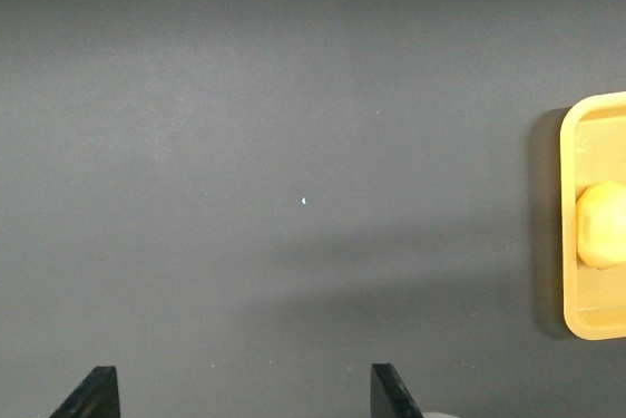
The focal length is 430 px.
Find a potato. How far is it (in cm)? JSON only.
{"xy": [604, 223], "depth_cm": 43.3}
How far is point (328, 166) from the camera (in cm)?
46.9
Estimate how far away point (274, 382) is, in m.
0.506
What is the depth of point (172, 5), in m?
0.442
